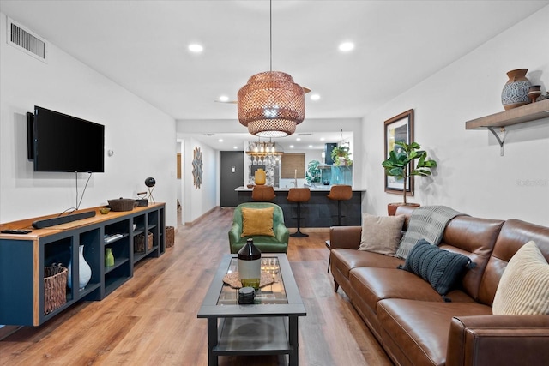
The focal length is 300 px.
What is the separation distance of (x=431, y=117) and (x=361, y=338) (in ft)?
9.42

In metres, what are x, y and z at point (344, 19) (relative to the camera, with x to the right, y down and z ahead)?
(0.57, -1.34, 2.42)

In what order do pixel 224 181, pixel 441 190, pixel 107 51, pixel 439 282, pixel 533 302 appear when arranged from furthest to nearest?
pixel 224 181
pixel 441 190
pixel 107 51
pixel 439 282
pixel 533 302

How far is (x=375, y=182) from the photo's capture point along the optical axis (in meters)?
5.68

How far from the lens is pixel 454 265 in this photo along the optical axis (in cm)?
201

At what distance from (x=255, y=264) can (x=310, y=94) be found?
3.29 metres

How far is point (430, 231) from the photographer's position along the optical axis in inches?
102

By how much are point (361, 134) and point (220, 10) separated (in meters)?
4.78

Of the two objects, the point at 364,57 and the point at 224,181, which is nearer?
the point at 364,57

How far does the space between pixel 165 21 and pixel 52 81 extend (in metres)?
1.38

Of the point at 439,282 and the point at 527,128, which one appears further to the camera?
the point at 527,128

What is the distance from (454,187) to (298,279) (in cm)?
205

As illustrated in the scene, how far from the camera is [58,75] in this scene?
116 inches

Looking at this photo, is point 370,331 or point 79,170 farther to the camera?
point 79,170

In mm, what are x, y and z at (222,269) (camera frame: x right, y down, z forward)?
(-428, 714, 2432)

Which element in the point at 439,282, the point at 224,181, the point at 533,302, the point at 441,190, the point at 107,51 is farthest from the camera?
the point at 224,181

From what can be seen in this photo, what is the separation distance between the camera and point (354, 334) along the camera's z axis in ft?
7.34

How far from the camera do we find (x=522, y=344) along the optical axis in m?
1.11

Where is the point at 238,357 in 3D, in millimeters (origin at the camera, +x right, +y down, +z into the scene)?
(-246, 1176, 1993)

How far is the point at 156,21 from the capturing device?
2.43 metres

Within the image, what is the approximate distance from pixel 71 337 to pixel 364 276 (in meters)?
2.26

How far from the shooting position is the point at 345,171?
7922mm

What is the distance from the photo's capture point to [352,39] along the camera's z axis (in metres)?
2.76
